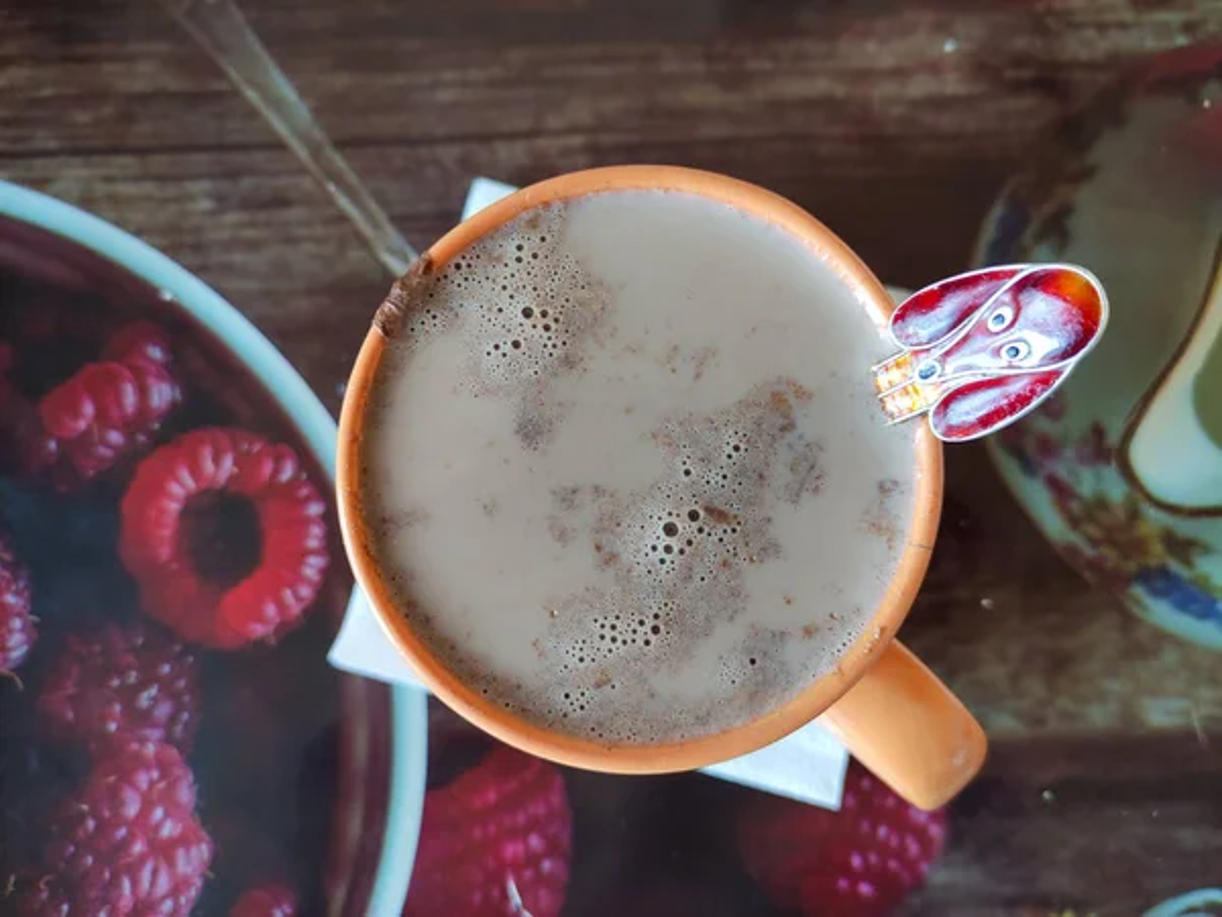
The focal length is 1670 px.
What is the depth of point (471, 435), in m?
0.241
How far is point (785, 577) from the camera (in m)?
0.240
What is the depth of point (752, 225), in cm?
24.2
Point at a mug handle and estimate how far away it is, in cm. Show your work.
Position in the image: (909, 730)
Edges: (860, 681), (964, 785)
Size in pixels = √((964 − 860)² + (785 − 681)²) = 147 px
True size ≈ 2.1 cm
Distance from the camera = focal length × true size / size in pixels = 1670 × 2.1 / 147 = 23.9 cm
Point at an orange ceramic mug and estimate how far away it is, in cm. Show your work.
Position in the image: (864, 675)
Edges: (430, 253), (950, 797)
Size in pixels = √((950 − 430)² + (797 − 253)²) = 753 px
True size ≈ 10.7 cm
Distance from the camera = focal length × true size / size in pixels = 1670 × 10.7 / 753 = 23.7 cm
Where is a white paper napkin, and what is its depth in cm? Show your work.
Position in the image: (762, 771)
Edges: (359, 594), (836, 807)
Size in pixels = √((836 − 359)² + (807 − 594)²) = 522 px
True size ≈ 8.2 cm
Distance from the camera = focal length × true size / size in pixels = 1670 × 8.2 / 522 = 26.2 cm
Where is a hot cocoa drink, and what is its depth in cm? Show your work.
Position in the image: (636, 467)
Edges: (477, 243), (795, 691)
Size in pixels = √((795 − 477)² + (691 − 243)²) = 549 px
True size ≈ 7.9 cm
Distance from the camera = focal length × true size / size in pixels = 1670 × 7.9 / 549 = 24.0 cm
